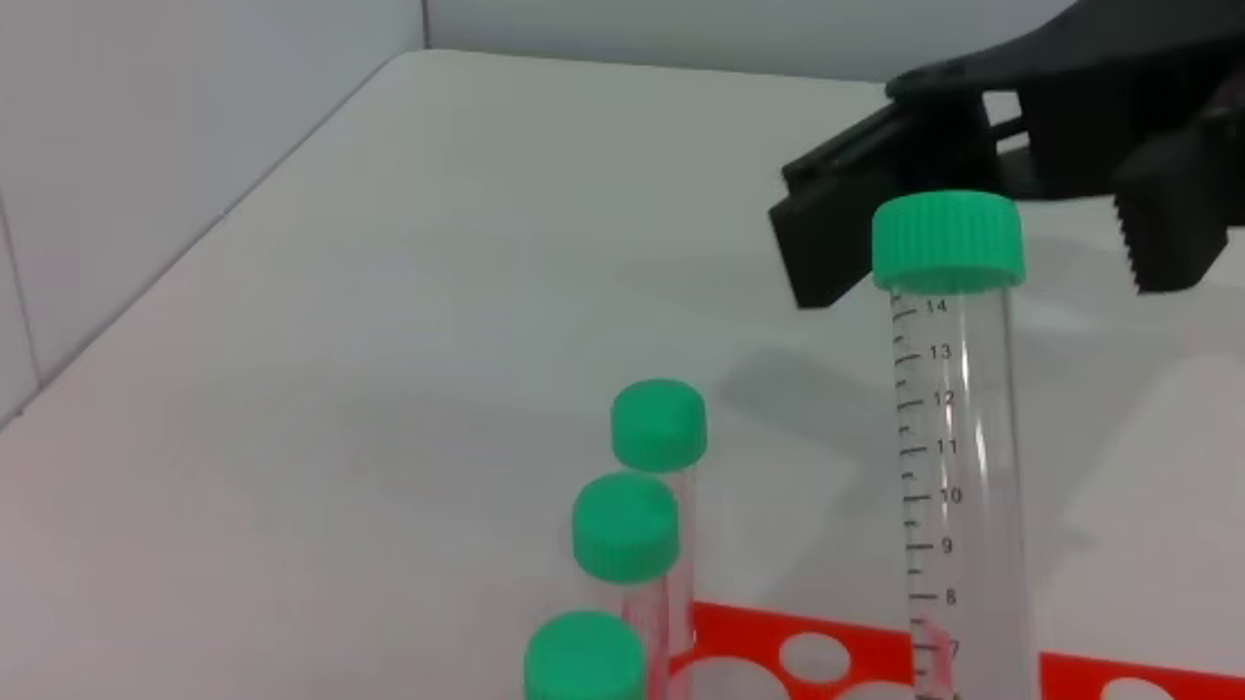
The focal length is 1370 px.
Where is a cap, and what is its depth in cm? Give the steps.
Pixel: (660, 416)
Opposite edges: (613, 426), (706, 426)
Size in the image = 706 - 613 = 93 px
Real size: about 2.0 cm
Distance from the camera = focal length * real size / size in the image = 1370 * 2.0 / 93 = 29.5 cm
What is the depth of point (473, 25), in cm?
81.9
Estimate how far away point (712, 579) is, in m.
0.416
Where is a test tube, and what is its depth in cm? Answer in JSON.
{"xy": [624, 515], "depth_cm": 26.5}
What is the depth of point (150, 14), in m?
0.541
